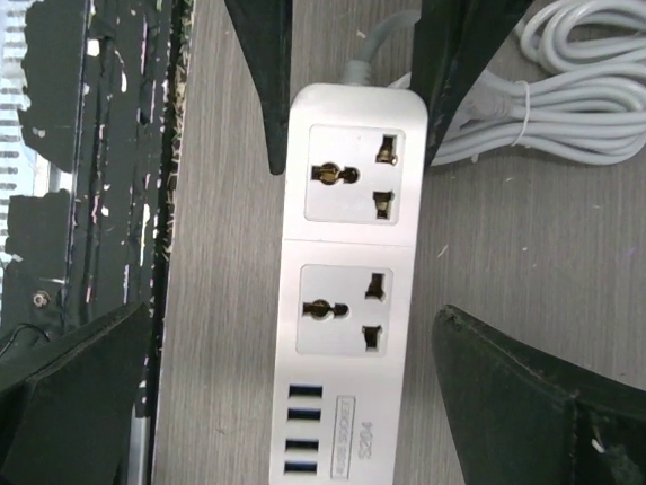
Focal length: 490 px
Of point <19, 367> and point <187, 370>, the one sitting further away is point <187, 370>.
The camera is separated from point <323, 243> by 174 mm.
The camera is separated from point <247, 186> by 318 mm.
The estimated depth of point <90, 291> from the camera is 315 mm.
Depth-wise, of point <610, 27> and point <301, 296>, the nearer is point <301, 296>.
